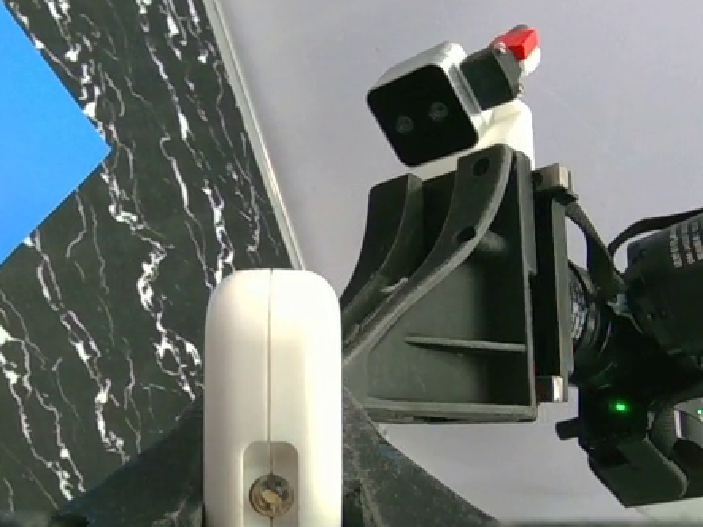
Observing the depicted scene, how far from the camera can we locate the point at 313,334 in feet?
0.253

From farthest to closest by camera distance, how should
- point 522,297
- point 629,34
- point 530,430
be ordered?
point 530,430, point 629,34, point 522,297

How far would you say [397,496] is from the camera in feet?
0.282

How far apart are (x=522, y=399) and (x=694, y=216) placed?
12.7 centimetres

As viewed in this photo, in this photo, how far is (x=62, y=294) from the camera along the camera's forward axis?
1.670ft

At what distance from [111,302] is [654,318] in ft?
1.351

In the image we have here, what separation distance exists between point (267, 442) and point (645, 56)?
2.313 feet

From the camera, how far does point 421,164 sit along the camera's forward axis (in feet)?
1.037

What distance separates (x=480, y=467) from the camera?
33.81 inches

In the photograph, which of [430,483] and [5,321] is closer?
[430,483]

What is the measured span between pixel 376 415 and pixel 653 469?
0.636 ft

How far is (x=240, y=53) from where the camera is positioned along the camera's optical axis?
34.02 inches

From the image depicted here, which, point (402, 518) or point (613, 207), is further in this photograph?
point (613, 207)

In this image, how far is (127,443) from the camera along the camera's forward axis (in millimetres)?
530

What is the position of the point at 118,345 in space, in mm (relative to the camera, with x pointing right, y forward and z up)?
(-192, 547, -67)

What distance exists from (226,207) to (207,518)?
66.2 centimetres

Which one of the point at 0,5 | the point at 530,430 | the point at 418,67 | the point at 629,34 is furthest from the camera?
the point at 530,430

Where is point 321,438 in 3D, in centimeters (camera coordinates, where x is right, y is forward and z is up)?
(-0.3, 7.6, -2.0)

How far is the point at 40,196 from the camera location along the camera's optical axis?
19.85 inches

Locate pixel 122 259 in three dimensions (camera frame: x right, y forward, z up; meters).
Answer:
(-0.196, 0.575, 0.003)

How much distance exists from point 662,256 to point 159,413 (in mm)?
421

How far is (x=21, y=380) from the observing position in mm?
459

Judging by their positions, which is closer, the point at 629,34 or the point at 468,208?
the point at 468,208
